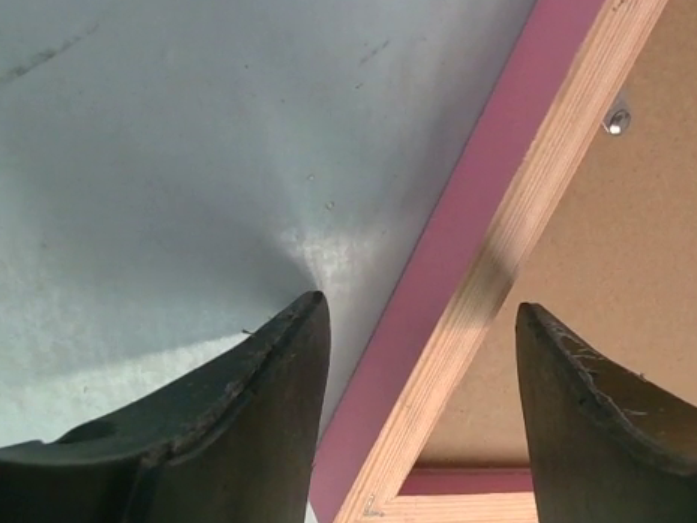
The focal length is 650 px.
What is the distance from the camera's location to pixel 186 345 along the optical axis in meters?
0.148

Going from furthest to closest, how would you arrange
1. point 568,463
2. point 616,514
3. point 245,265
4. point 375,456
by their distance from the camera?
point 375,456, point 245,265, point 568,463, point 616,514

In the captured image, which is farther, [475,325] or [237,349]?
[475,325]

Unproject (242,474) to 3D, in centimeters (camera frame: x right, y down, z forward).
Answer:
(-1.4, 2.8, 8.8)

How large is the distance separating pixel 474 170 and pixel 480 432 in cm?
8.7

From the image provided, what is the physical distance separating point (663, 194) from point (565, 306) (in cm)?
4.2

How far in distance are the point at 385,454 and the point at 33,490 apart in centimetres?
12.6

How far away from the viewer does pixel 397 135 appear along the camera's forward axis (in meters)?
0.140

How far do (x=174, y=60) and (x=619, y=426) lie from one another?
0.094 m

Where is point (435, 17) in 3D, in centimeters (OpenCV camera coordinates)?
(1.8, -5.0, 13.0)

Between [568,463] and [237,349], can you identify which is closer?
[568,463]

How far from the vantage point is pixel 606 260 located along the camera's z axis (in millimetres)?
178

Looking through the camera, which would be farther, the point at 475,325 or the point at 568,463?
the point at 475,325

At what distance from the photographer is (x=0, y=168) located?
0.117 meters

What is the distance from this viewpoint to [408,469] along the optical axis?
170 millimetres

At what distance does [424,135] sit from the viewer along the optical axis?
14.3 centimetres

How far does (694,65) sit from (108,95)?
13.8 cm

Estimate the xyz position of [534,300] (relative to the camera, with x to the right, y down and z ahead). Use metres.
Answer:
(0.052, 0.011, 0.175)

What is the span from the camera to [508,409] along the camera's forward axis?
19.3 centimetres

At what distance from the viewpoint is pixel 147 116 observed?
121 millimetres

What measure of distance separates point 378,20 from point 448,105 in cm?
2.6

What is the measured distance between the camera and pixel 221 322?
0.487 ft

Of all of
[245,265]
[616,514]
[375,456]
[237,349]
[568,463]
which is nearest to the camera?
[616,514]
